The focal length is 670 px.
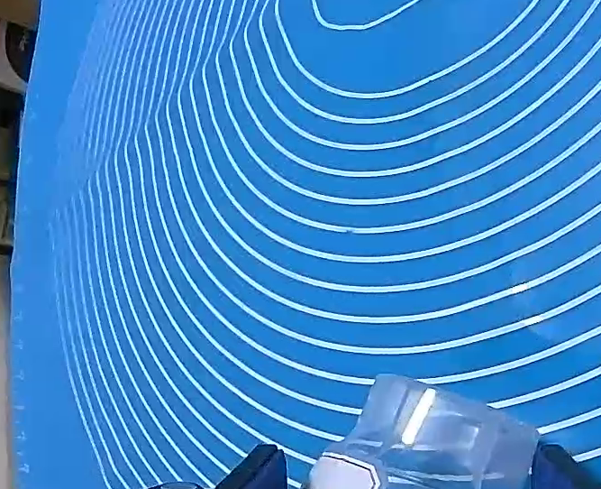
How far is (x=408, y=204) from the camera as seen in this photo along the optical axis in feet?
0.692

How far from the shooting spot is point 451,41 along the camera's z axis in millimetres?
213

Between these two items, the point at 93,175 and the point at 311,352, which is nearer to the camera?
the point at 311,352

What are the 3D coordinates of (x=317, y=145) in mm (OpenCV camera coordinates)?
(6, -36, 248)

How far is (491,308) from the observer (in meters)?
0.182

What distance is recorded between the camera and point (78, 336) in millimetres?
351

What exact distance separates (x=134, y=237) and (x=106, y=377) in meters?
0.070

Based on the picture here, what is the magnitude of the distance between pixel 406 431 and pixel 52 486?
286 millimetres

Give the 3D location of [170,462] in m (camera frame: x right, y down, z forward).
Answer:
(-0.057, 0.090, 0.272)

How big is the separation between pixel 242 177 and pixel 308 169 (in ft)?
0.124

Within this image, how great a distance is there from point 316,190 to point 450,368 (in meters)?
0.086

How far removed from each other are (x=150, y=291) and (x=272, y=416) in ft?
0.333

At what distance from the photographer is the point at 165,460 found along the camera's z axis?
0.902ft

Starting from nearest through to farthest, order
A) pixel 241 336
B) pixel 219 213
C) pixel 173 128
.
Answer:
pixel 241 336 → pixel 219 213 → pixel 173 128

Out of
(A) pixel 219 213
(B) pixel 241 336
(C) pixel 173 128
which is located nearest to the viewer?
(B) pixel 241 336

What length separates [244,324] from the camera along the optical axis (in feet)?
0.837

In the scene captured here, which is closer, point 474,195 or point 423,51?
point 474,195

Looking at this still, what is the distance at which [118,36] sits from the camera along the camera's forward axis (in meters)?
0.403

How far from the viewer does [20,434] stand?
39.1 cm

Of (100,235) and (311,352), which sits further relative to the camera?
(100,235)

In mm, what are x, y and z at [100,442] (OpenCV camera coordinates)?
(-102, 95, 315)

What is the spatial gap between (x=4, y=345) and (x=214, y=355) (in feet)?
4.143

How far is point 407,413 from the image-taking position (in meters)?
0.139
